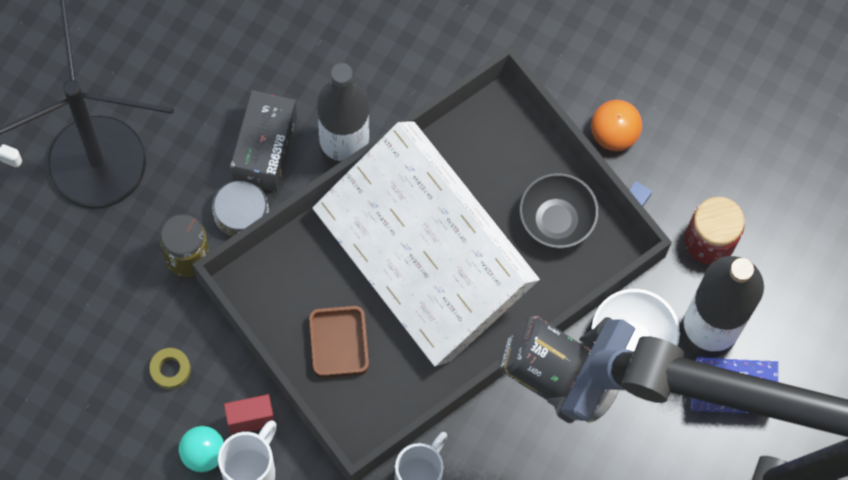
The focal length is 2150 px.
Q: distance between the box @ (264, 140) and the bottle @ (722, 306) (m)?

0.75

Need depth of the jar @ (547, 362) from the camera. Answer in m.

2.85

How far does the camera sit from the bottle @ (722, 306) (m)?

3.04

